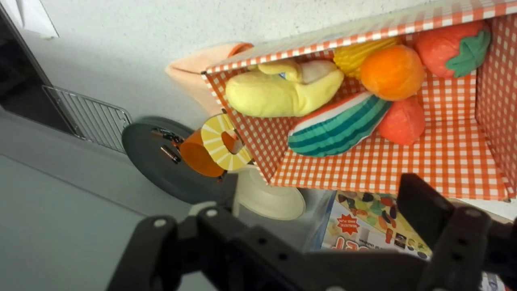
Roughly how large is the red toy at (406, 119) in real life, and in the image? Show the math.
Actual size ≈ 5.0 cm
Edge pixels: (393, 141), (417, 102)
Apparent size = √((417 − 393)² + (141 − 102)²) = 46 px
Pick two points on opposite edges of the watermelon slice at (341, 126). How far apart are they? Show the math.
Actual size ≈ 5.0 cm
Edge pixels: (331, 105), (351, 147)
Apparent size = √((351 − 331)² + (147 − 105)²) = 47 px
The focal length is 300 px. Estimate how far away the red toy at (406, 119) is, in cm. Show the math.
Depth = focal length × actual size ÷ apparent size = 300 × 5.0 ÷ 46 = 32.6 cm
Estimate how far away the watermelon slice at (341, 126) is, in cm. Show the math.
Depth = focal length × actual size ÷ apparent size = 300 × 5.0 ÷ 47 = 31.9 cm
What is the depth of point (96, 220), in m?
0.681
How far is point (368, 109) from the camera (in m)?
0.297
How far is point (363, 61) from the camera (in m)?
0.280
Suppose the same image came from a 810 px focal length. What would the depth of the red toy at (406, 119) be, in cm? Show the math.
Depth = focal length × actual size ÷ apparent size = 810 × 5.0 ÷ 46 = 88.0 cm
